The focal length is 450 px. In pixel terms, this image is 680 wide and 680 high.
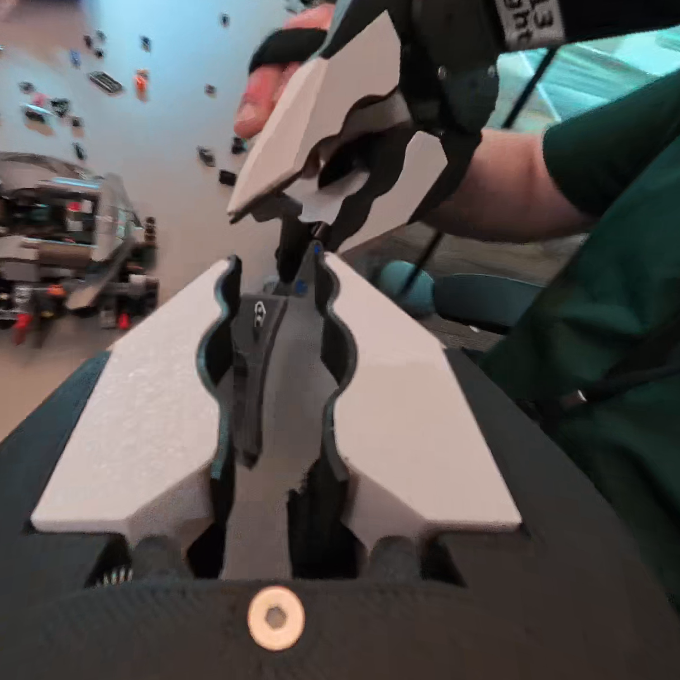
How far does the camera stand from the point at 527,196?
0.417 meters

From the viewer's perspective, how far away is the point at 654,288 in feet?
1.039

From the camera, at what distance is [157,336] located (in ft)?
0.306

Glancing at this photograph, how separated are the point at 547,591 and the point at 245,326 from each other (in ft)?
0.393

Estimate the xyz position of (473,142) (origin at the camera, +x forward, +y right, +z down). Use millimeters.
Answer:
(224, 63, -99)

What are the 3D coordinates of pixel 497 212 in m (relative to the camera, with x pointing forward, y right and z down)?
(0.423, 0.138, -0.120)

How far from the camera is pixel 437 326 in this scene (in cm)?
153.1

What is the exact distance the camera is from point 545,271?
1885 millimetres

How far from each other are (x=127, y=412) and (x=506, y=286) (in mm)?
568

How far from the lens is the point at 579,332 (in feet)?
1.166

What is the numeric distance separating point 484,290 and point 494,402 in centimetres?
51.6

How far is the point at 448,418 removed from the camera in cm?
8.3

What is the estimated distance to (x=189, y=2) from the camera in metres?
0.540

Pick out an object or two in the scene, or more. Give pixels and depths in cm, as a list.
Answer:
- grey table (149,31): 46.7 cm
- black curved lego panel (253,350): 15.2 cm
